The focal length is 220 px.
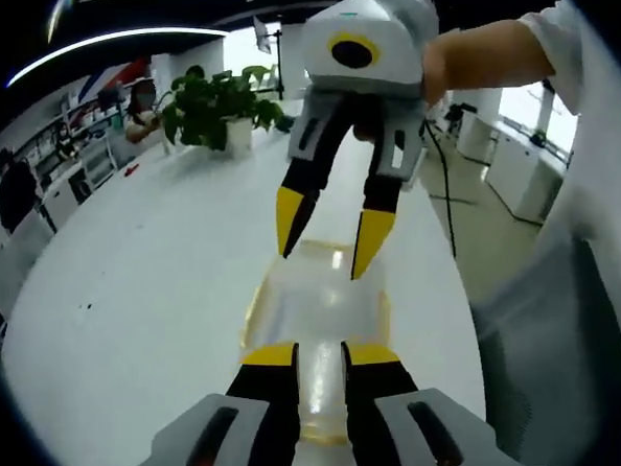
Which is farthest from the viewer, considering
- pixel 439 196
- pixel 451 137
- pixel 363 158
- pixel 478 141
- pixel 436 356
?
pixel 451 137

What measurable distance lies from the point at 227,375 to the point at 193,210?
1.098ft

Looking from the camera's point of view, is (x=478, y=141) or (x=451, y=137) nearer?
(x=478, y=141)

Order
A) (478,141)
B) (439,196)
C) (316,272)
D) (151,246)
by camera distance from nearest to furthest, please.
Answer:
(316,272) < (151,246) < (439,196) < (478,141)

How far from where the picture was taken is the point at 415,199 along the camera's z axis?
42.3 cm

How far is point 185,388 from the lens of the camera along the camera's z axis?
16.7cm

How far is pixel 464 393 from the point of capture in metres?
0.148

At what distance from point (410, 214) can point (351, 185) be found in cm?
14.3

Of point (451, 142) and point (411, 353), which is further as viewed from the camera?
point (451, 142)

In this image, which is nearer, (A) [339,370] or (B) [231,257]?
(A) [339,370]

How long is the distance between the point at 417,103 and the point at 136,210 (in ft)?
1.972

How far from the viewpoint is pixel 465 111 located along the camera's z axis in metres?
2.465

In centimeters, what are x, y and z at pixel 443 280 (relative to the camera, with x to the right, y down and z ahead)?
(18.8, 6.7, 26.8)

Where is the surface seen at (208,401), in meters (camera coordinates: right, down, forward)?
(-0.033, 0.053, 0.050)

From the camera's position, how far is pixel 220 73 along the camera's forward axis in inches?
18.91

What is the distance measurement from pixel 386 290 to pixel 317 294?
0.288 ft

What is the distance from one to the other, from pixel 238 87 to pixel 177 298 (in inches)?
21.16

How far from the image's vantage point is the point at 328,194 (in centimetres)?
43.5

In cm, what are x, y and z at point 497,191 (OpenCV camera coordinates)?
(227.0, -53.0, 197.0)

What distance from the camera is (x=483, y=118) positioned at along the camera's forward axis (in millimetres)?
2368

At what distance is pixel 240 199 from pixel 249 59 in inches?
203.51

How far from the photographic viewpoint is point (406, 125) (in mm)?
128

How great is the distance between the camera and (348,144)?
66.5 centimetres
